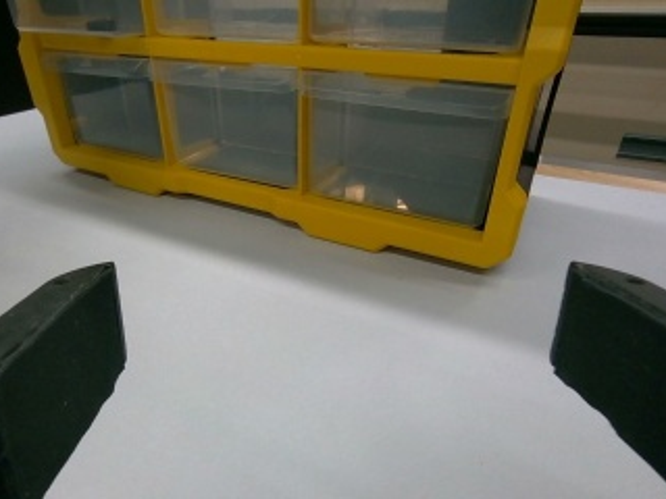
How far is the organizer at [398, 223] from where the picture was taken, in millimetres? Approximately 278 mm.
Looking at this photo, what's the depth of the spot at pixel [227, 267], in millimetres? I'd estimate 274 mm.
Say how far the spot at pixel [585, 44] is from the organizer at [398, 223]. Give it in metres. That's roughly 1.210 m.
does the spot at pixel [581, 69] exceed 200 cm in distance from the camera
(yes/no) No.
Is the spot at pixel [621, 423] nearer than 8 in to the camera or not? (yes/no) Yes.
